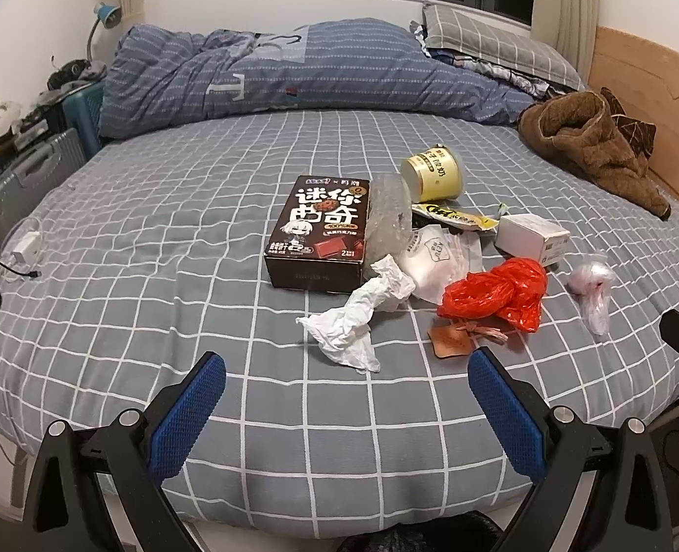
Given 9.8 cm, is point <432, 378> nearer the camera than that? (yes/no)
no
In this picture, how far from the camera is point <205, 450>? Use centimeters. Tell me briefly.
Point <205, 450> has a depth from the camera of 18.0 cm.
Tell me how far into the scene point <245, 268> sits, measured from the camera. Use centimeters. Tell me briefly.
In camera coordinates, point <245, 268> has a depth of 31.3 cm.
